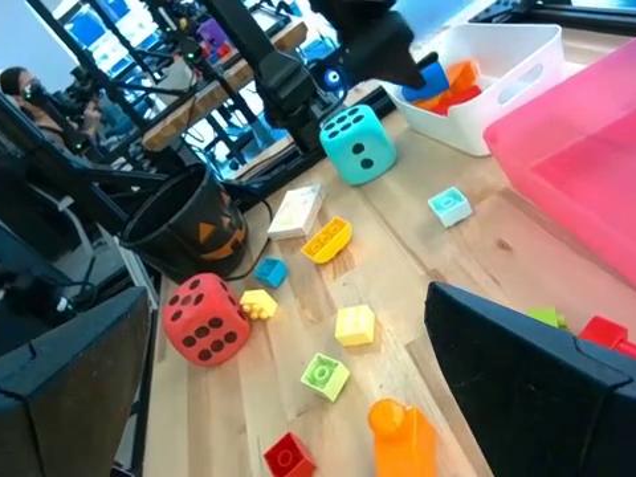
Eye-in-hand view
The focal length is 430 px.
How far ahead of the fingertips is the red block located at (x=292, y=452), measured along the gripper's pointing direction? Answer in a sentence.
The fingertips would draw even with the red block located at (x=292, y=452) after a forward move of 0.179 meters.
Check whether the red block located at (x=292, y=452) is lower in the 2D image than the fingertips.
Yes.
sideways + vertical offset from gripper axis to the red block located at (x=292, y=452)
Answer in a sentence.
To center the red block located at (x=292, y=452) on the tool axis, the gripper moves 0.019 meters right and 0.243 meters down.
